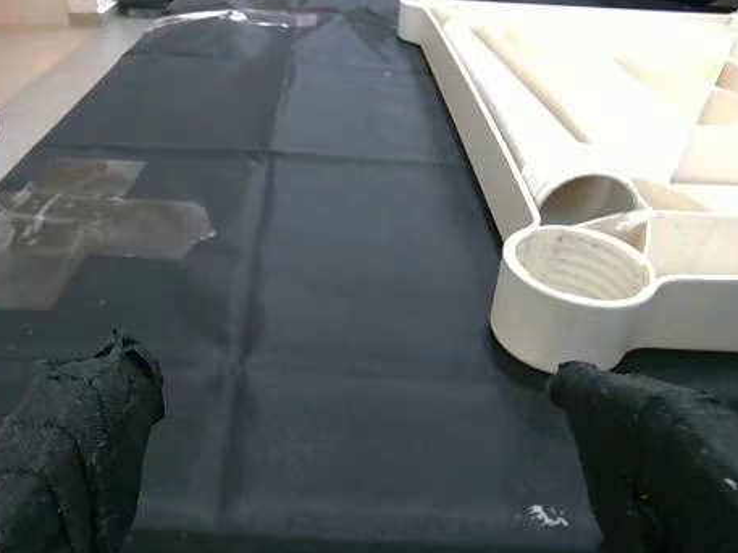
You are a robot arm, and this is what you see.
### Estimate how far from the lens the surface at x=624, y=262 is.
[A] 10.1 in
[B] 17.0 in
[A]

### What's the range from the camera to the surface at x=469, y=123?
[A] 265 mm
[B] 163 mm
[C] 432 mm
[C]

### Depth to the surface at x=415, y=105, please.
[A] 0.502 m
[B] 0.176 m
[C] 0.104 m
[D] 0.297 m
[A]

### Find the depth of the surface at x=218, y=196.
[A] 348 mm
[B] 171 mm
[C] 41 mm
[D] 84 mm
[A]

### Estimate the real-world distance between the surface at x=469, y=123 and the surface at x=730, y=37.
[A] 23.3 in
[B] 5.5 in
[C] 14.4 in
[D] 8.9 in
[C]

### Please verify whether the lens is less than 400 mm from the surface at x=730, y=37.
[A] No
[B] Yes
[A]

